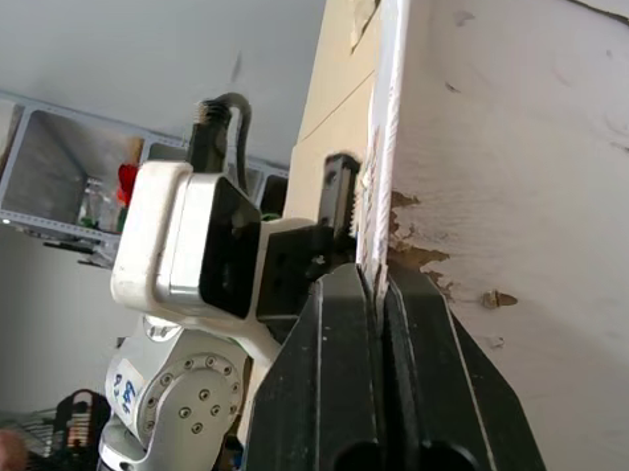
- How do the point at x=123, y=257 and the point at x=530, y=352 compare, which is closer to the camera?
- When the point at x=123, y=257 and the point at x=530, y=352 are compared by distance to the camera, the closer is the point at x=530, y=352.
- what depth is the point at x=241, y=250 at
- The picture puts the point at x=241, y=250 at a depth of 0.170 m.
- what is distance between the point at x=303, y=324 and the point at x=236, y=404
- The point at x=303, y=324 and the point at x=236, y=404 are 0.202 m apart.
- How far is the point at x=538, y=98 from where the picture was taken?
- The distance from the camera to the point at x=538, y=98 is 0.136 m.
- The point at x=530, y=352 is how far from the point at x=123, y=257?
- Measured in 3D, the distance from the point at x=123, y=257 to the point at x=530, y=352 is 0.110 m.
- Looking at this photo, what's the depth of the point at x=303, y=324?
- From the lens, the point at x=303, y=324 is about 0.073 m away.
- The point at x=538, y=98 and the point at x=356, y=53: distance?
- The distance from the point at x=538, y=98 to the point at x=356, y=53 is 0.434 m.
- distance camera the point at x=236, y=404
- From the lens, the point at x=236, y=404 is about 0.258 m away.
